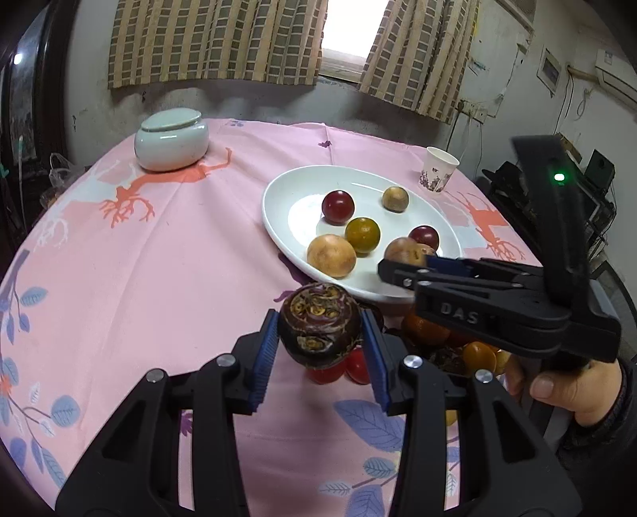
Relative to the spot at pixel (x=230, y=211), how far back does the spot at pixel (x=374, y=89) sit? A rough figure will do.
=> 0.51 metres
Relative to the spot at pixel (x=467, y=317), how far back does the spot at pixel (x=124, y=240) sit? A rough figure will do.
=> 0.11 metres
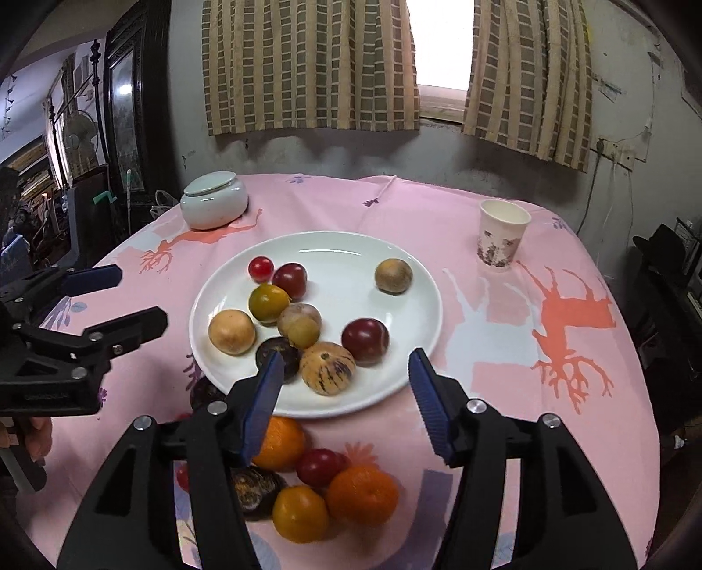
Relative to the spot at pixel (x=260, y=331), how far back does the spot at pixel (x=317, y=89) sit? A rough figure will do.
=> 0.49 metres
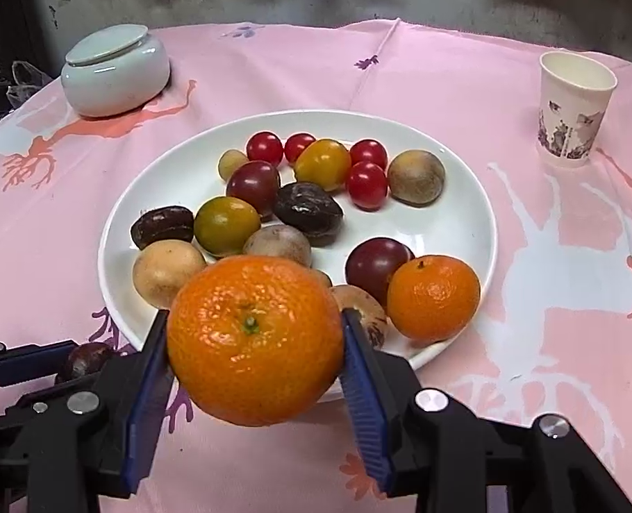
Relative to the spot at pixel (x=67, y=271), how far back does the spot at pixel (x=294, y=94) sit? A rough figure will do.
=> 0.14 metres
